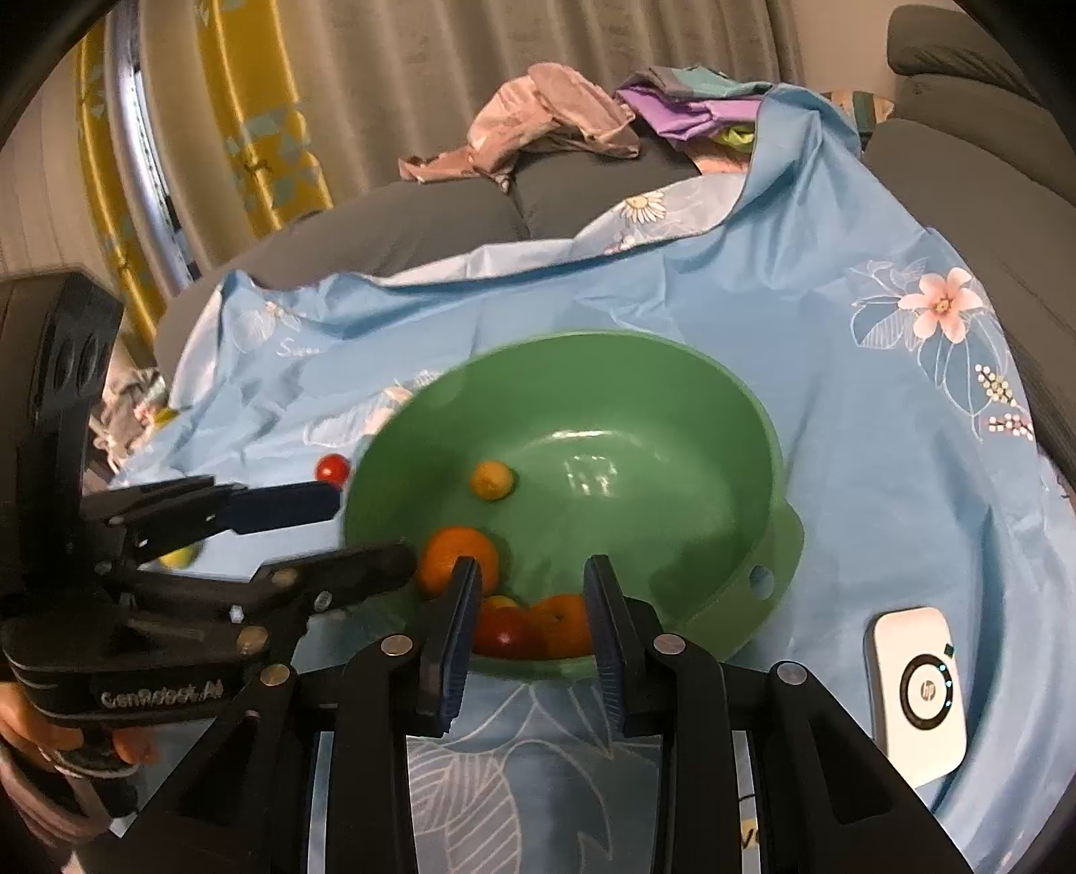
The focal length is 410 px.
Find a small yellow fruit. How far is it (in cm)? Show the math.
Pixel: (491, 481)
Opposite edges: (474, 469), (510, 492)
Span in pixels = √((510 - 474)² + (492 - 469)²) = 43 px
True span ≈ 2.7 cm
Depth = focal length · true span / span in pixels = 410 · 2.7 / 43 = 25.7 cm
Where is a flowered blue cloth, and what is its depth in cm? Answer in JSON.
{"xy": [868, 341], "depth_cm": 32.7}
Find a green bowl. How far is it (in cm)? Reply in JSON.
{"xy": [644, 456], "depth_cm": 25.6}
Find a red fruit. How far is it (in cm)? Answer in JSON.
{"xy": [334, 468], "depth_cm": 30.6}
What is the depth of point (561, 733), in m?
0.157
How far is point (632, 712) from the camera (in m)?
0.064
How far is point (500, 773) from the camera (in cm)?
14.6
